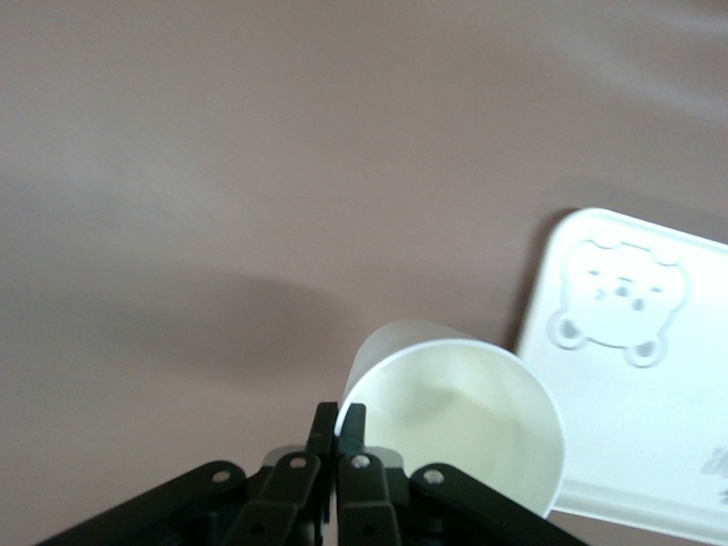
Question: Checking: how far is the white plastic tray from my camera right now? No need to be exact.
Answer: It's about 324mm away.

